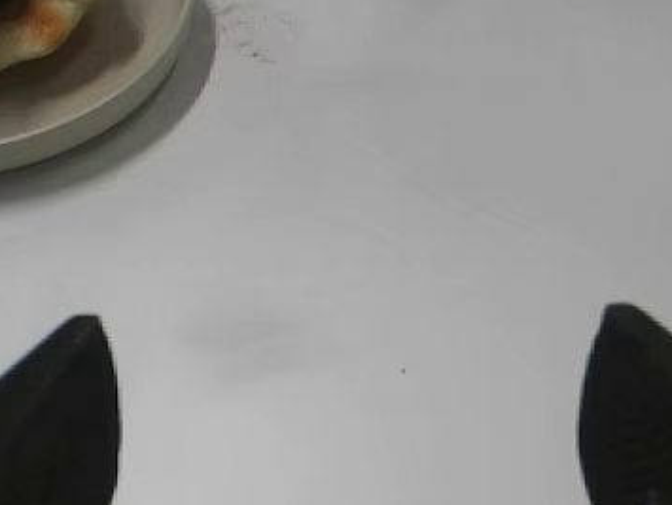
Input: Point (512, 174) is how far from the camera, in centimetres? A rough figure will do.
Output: 40 centimetres
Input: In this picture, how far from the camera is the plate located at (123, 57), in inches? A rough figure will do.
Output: 18 inches
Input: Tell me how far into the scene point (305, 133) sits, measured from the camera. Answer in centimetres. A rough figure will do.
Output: 43 centimetres
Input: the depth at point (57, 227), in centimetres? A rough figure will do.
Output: 41 centimetres
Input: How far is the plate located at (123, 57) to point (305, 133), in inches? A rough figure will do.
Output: 4 inches
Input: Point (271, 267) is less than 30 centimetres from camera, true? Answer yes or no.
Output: no
